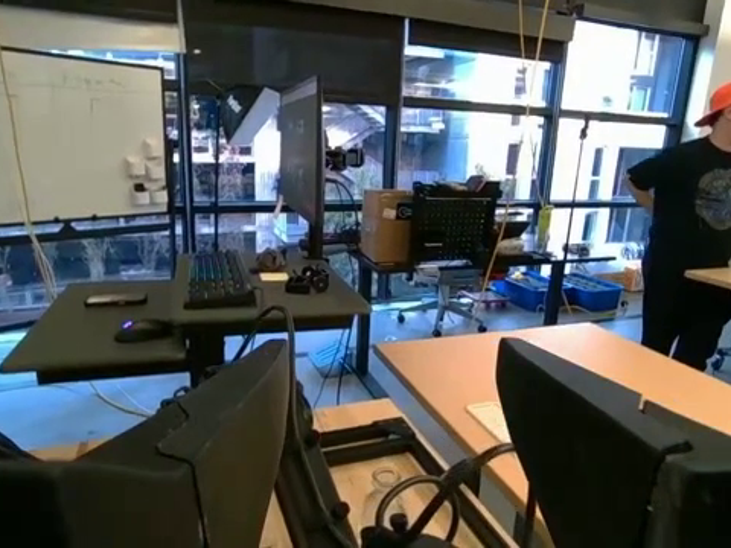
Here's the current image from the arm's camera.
> Quick one: depth of the point at 47,245?
[1] 1.7 m [2] 2.9 m
2
> Guess how far the point at 419,268 is from the lens.
[1] 2.6 m [2] 1.4 m
1
> Depth of the point at 722,302 from the viewer?
[1] 3.4 m [2] 2.3 m
2
> Of the point at 145,46 and the point at 60,329, which sits deeper in the scene?
[1] the point at 60,329 [2] the point at 145,46
2
